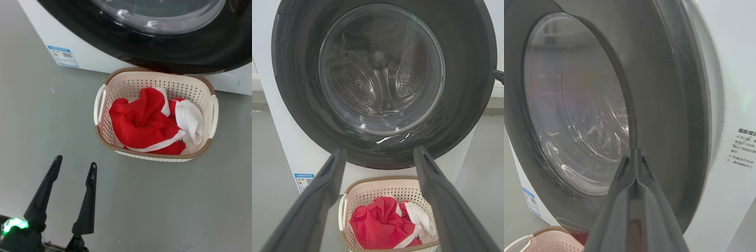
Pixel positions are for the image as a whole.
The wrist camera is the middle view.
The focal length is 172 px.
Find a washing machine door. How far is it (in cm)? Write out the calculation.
Position in the image: (466, 88)
Endpoints: (277, 84), (493, 84)
Apparent size = 493 - 277 = 216 px
Actual size ≈ 47.1 cm
Depth = focal length * actual size / apparent size = 172 * 47.1 / 216 = 37.5 cm
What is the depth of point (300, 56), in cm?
36.9
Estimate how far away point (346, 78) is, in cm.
46.4
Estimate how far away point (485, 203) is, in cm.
63.3
